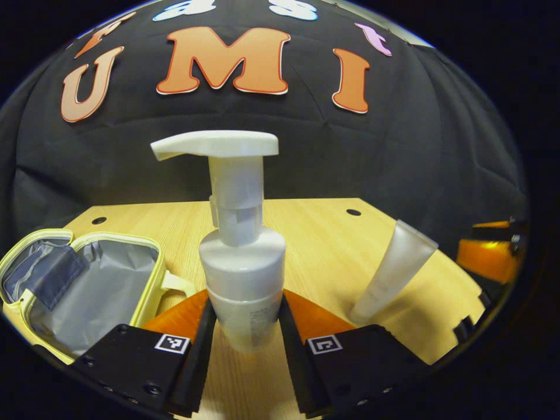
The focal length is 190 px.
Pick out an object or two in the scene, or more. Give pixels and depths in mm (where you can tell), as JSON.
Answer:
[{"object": "pump bottle", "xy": [241, 274], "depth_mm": 79}, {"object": "suitcase", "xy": [79, 286]}, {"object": "tube", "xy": [391, 273], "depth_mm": 147}]

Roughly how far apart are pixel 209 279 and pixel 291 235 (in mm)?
336

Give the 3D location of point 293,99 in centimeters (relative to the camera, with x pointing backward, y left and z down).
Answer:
(-42.6, -5.2, -34.0)

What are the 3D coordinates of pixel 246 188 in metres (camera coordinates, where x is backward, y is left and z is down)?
(-0.078, 0.014, -0.010)

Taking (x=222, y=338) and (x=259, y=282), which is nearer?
(x=259, y=282)

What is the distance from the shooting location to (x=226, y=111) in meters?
0.404

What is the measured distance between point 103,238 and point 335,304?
0.396 meters

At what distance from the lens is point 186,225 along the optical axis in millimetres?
399

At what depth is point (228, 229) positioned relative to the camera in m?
0.085

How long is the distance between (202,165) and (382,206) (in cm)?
71.4

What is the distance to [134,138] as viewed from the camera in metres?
0.366

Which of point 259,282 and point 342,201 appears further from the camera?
point 342,201

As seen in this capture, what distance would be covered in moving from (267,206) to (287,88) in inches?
15.45

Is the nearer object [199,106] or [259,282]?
[259,282]

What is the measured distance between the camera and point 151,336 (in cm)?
5.2

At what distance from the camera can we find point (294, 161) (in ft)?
1.745

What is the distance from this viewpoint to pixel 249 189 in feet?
0.260

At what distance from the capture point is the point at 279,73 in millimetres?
373
